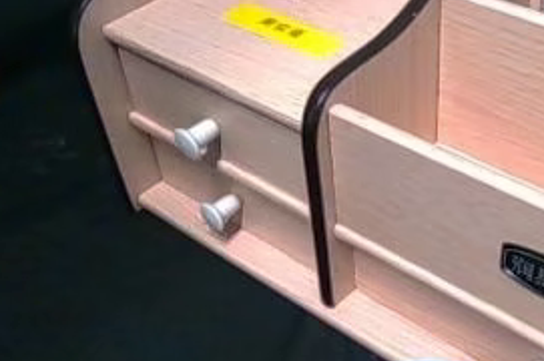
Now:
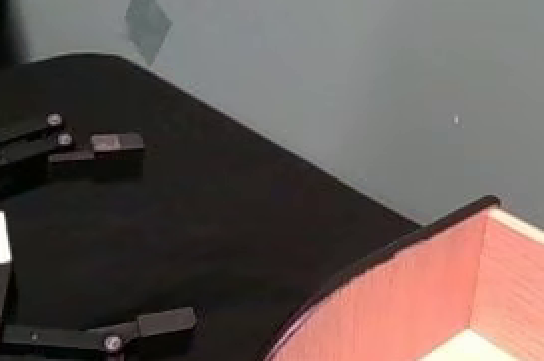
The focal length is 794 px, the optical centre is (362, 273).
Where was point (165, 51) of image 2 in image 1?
out of view
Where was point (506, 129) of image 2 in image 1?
out of view
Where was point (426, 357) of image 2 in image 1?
out of view
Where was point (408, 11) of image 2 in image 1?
out of view
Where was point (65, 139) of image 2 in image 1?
out of view
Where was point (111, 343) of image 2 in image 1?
out of view
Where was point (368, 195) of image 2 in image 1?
out of view
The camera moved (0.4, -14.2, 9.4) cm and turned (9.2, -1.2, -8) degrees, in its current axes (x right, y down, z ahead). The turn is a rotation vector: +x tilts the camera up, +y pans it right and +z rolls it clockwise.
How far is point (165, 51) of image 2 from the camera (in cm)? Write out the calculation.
In image 1: out of view, so can't triangulate
Depth ≈ 66.9 cm
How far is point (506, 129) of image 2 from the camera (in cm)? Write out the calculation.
In image 1: out of view, so can't triangulate
Depth ≈ 44.4 cm
